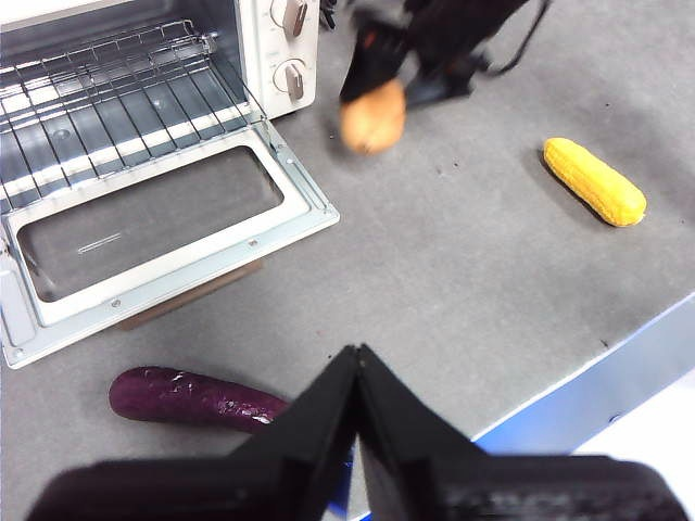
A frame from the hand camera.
3.2 cm wide hole, the potato @ (x=373, y=119) pass or not
Answer in JSON.
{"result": false}

